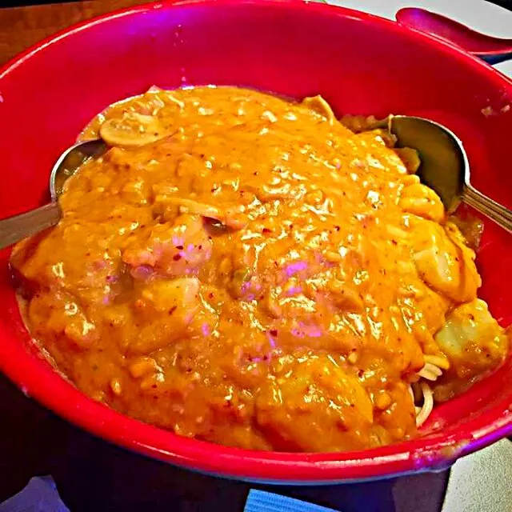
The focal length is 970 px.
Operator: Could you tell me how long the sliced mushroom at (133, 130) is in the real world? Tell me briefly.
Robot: It measures roughly 3.9 cm.
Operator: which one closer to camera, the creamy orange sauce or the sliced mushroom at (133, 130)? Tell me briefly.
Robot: That would be the creamy orange sauce.
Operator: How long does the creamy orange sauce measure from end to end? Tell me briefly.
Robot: That's around 23.3 cm.
